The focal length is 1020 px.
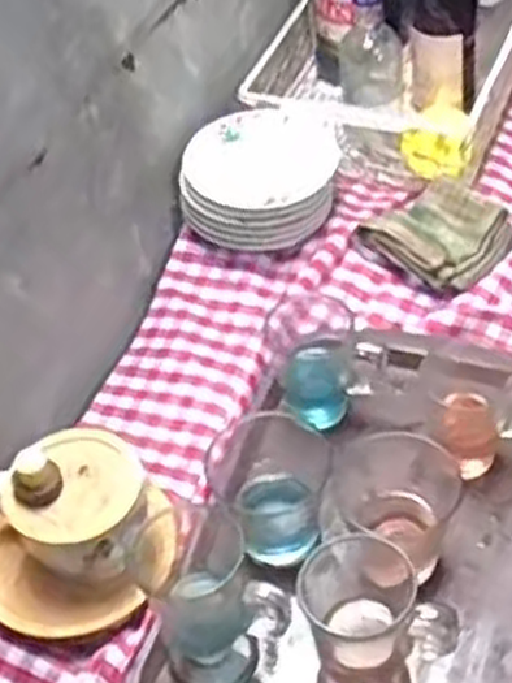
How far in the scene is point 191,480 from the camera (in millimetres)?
895

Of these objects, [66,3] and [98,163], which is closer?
[66,3]

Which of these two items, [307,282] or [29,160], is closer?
[29,160]

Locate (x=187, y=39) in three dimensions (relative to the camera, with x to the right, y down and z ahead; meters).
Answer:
(-0.063, -0.289, 1.016)

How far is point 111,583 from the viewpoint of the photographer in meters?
0.78

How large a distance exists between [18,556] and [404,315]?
1.362ft

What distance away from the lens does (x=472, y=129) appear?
106.8cm

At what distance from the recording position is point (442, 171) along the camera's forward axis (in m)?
1.03

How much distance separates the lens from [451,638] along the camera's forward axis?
0.66 metres

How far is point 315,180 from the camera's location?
993 mm

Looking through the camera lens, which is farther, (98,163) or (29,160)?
(98,163)

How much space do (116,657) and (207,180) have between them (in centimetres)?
46.3

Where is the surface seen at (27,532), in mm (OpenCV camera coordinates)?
(-161, 137, 743)

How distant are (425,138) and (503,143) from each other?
11.0 cm

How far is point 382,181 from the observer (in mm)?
1074

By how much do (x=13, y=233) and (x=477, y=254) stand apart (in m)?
0.41

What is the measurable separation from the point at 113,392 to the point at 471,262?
0.36 metres

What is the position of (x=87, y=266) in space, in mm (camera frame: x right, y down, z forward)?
(-148, -66, 942)

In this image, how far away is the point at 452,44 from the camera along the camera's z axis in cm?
106.3

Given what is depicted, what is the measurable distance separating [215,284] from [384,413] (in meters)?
0.23

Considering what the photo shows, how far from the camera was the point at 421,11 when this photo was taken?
1.09 meters
